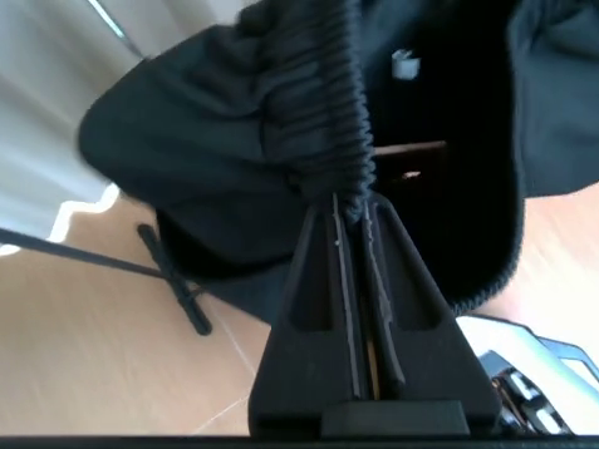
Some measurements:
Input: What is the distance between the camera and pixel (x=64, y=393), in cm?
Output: I'd say 122.7 cm.
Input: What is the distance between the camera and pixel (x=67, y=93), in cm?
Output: I'd say 92.7 cm.
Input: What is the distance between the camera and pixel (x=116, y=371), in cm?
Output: I'd say 122.1 cm.
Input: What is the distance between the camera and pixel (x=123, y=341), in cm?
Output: I'd say 123.9 cm.
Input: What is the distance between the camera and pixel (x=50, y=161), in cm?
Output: I'd say 106.9 cm.
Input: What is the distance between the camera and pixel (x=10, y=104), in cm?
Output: I'd say 87.4 cm.
